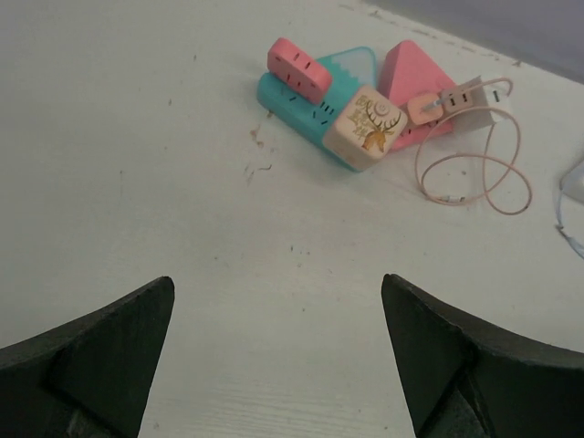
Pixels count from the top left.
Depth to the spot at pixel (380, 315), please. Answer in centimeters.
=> 38.0 cm
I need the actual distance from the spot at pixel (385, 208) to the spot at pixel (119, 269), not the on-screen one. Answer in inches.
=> 11.2 in
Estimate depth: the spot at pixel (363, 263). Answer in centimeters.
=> 38.8 cm
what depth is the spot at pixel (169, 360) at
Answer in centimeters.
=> 31.8 cm
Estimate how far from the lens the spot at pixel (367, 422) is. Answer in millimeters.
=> 352 mm
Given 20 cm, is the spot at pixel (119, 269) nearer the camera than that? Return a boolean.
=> False
